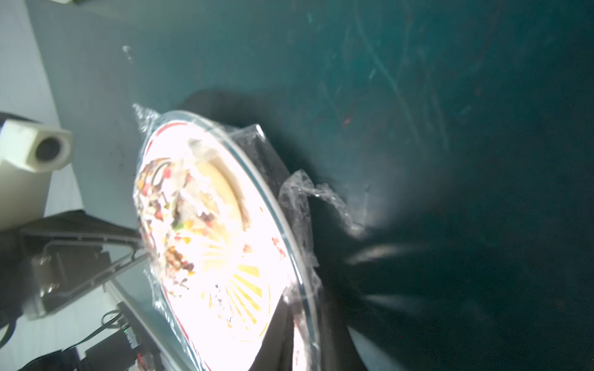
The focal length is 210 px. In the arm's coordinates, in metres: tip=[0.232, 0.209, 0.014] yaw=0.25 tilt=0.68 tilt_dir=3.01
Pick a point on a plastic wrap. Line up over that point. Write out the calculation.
Plastic wrap: pixel (234, 262)
Spot straight below the gripper: (319, 292)
Error right in the picture: about -0.042 m
Error up in the picture: about 0.009 m
Picture right, in the arm's axes = (cos(yaw), sin(yaw)) = (cos(0.25), sin(0.25)) = (0.969, 0.247)
Picture up, in the arm's axes = (-sin(yaw), cos(yaw)) = (-0.247, 0.969)
Move = error right * picture right + error up * picture up = -0.042 * (0.969, 0.247) + 0.009 * (-0.247, 0.969) = (-0.043, -0.002) m
Goal = tip + move = (0.232, 0.209) + (-0.043, -0.002) = (0.189, 0.207) m
Distance to move = sqrt((-0.043)^2 + (-0.002)^2) = 0.043 m
Already lined up (within 0.02 m)? 0.043 >= 0.02, so no
